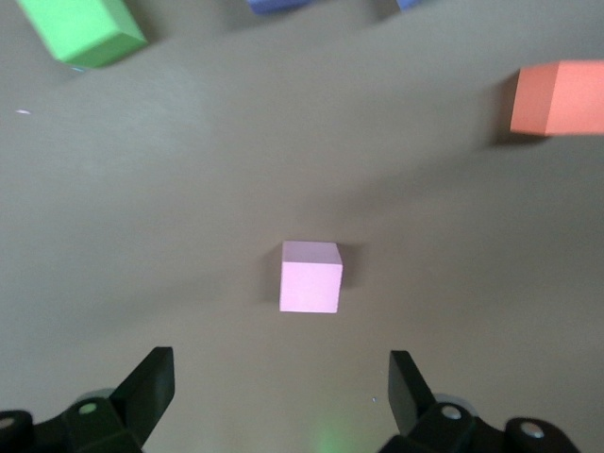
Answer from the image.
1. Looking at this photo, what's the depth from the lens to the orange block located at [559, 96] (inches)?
13.0 inches
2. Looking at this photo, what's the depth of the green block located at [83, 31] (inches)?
11.9 inches
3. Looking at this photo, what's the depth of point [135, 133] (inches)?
15.3 inches
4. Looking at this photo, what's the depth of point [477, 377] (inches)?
20.1 inches
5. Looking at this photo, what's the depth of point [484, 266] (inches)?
17.8 inches
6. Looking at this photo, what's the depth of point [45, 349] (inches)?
18.8 inches
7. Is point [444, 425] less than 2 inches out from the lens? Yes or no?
no
